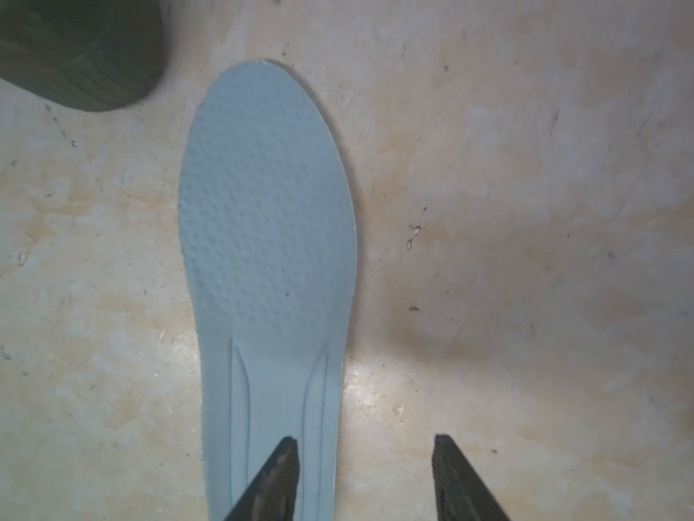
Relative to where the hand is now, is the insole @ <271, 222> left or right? left
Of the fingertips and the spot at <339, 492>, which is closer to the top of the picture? the fingertips
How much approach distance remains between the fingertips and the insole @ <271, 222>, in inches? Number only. 2.8
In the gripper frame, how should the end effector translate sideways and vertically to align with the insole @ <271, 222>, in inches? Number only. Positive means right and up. (-1.9, 1.8)
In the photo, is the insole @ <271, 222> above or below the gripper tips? above
